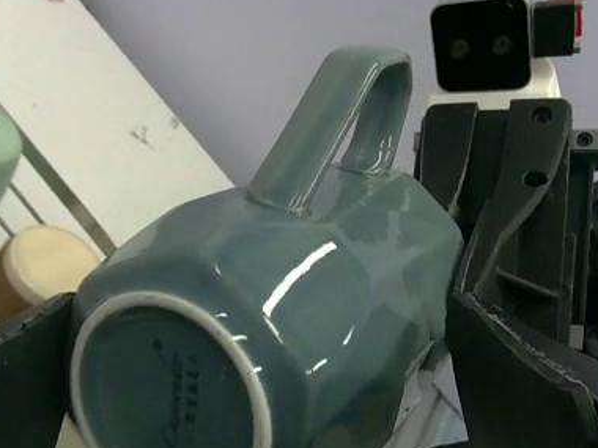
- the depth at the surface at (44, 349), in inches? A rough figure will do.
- 5 in
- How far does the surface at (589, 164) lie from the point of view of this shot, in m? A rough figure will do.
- 0.25 m
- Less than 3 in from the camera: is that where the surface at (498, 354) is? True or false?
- False
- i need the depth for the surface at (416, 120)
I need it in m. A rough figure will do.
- 0.76 m
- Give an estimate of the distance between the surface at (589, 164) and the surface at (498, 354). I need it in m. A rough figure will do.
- 0.16 m
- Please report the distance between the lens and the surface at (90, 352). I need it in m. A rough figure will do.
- 0.12 m
